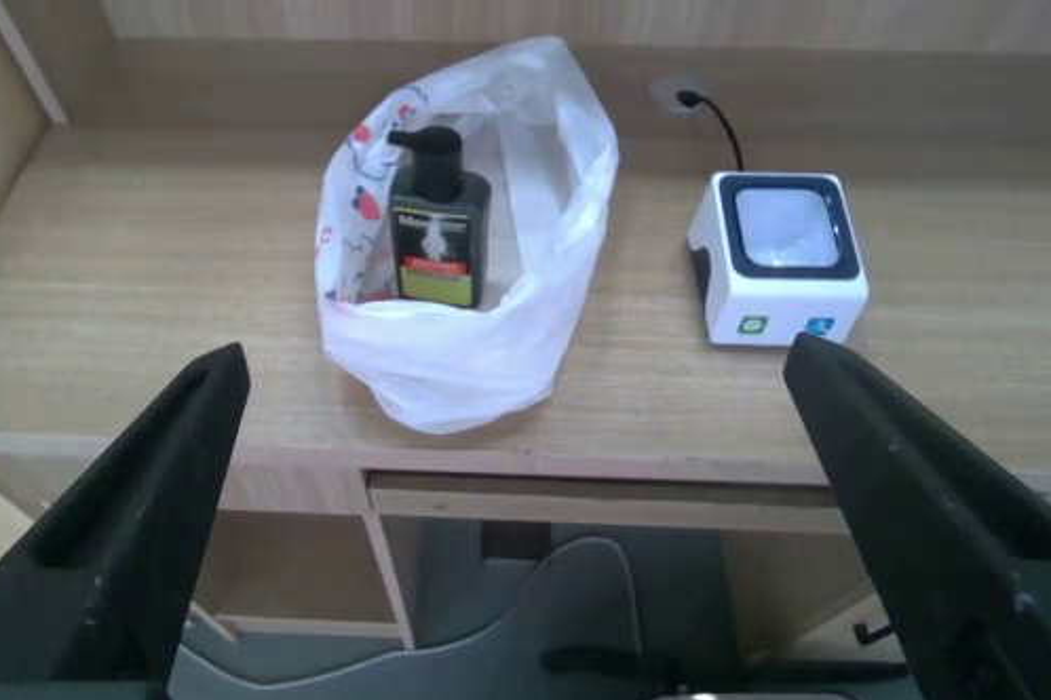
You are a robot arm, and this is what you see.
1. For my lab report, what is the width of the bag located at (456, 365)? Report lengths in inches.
7.3 inches wide.
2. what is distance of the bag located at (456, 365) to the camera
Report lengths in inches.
Estimated at 15.9 inches.
